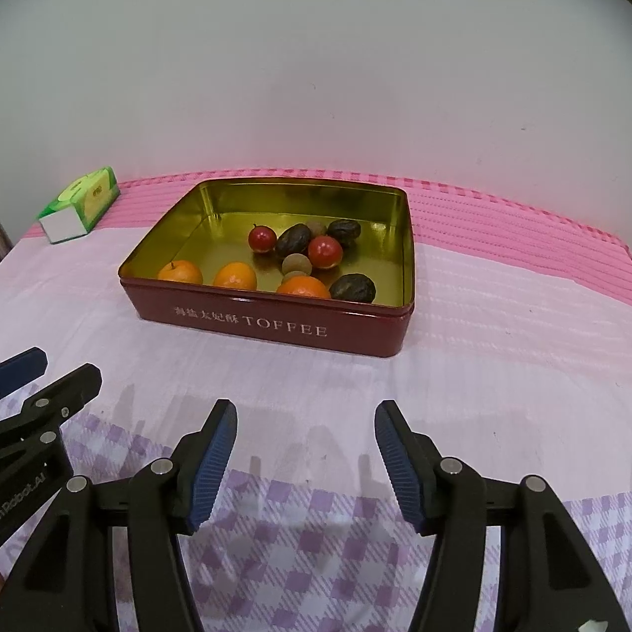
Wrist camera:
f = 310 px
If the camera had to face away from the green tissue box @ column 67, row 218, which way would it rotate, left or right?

right

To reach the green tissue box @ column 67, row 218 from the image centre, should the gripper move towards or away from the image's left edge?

towards

